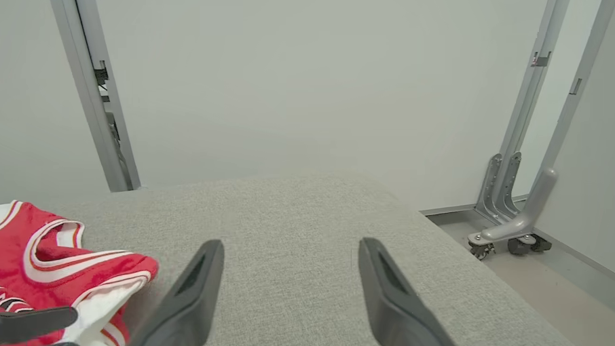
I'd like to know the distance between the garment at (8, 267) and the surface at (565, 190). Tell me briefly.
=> Close to 1079 mm.
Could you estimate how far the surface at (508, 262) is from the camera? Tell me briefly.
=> Roughly 956 mm from the viewpoint.
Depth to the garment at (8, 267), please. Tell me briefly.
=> I'd say 260 mm.
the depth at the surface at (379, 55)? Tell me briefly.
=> It's about 756 mm away.
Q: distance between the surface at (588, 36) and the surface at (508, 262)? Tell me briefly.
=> I'd say 587 mm.
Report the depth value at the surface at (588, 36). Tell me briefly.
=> Close to 755 mm.
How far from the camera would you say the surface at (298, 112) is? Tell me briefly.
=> The depth is 753 mm.
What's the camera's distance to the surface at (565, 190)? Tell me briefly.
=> Roughly 858 mm.
